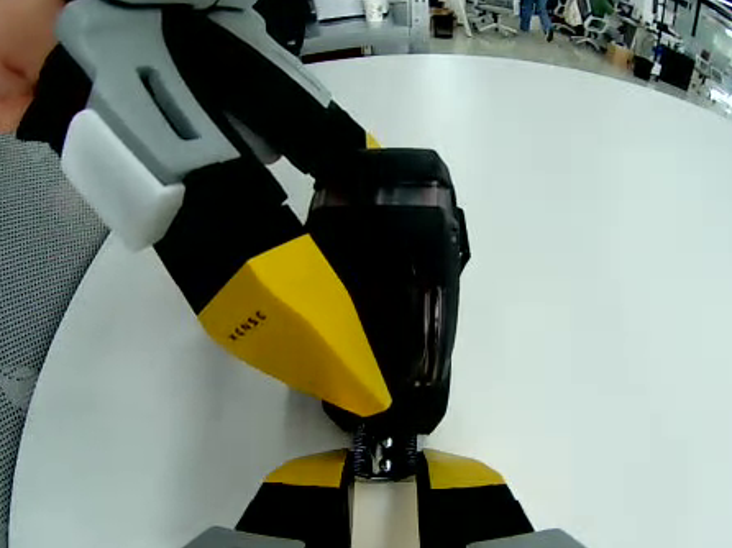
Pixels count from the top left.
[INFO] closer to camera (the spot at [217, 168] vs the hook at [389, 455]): spot at [217, 168]
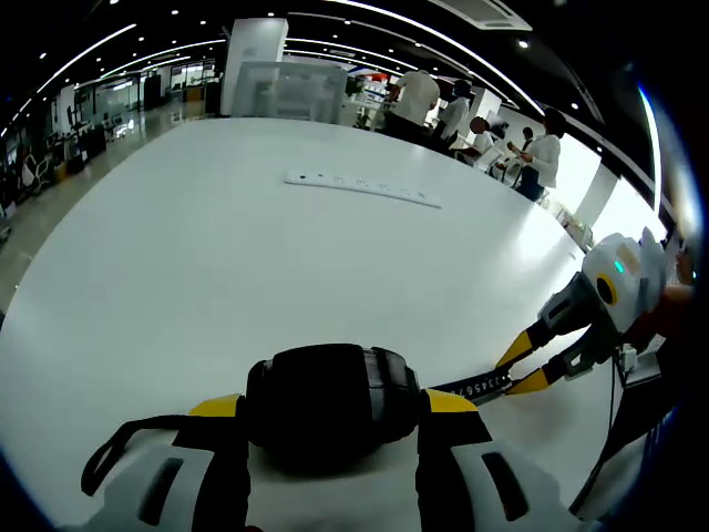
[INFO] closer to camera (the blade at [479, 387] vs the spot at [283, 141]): blade at [479, 387]
